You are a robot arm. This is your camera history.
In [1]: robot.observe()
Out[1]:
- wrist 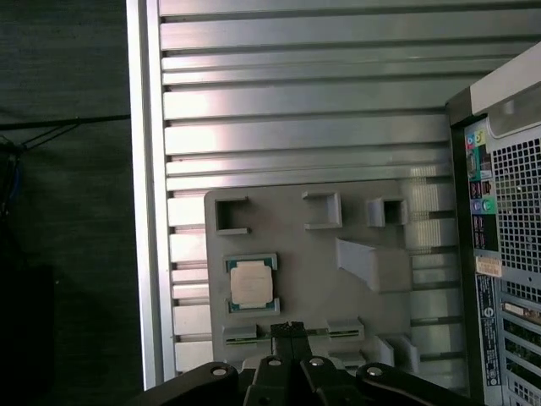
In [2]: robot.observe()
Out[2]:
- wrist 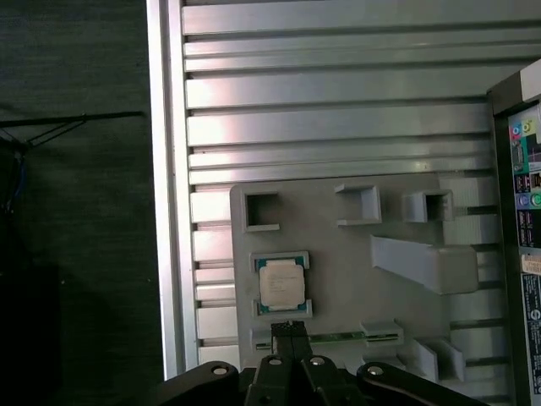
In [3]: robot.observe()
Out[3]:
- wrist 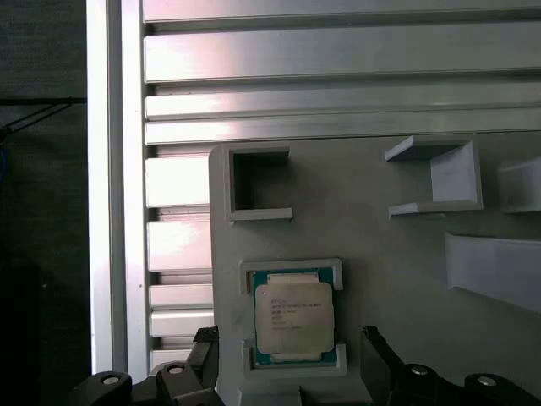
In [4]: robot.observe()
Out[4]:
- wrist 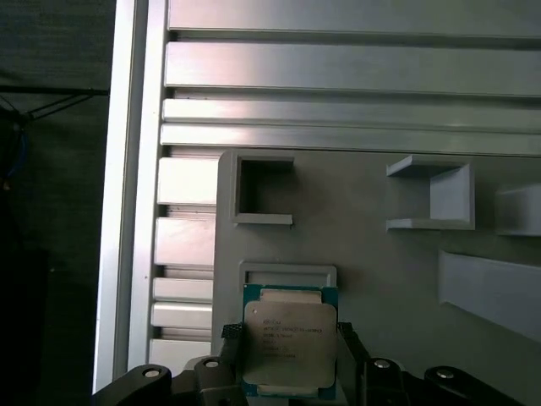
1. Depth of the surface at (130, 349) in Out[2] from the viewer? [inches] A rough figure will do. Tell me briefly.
Depth: 46 inches.
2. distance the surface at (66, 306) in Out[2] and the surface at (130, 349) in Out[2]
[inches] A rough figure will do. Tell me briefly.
Around 11 inches.
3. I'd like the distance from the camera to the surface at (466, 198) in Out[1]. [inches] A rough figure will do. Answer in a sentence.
Its depth is about 14 inches.
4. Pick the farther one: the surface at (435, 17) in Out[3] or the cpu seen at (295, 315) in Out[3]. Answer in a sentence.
That's the surface at (435, 17) in Out[3].
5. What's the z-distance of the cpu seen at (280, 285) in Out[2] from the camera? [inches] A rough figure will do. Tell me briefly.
13 inches or so.
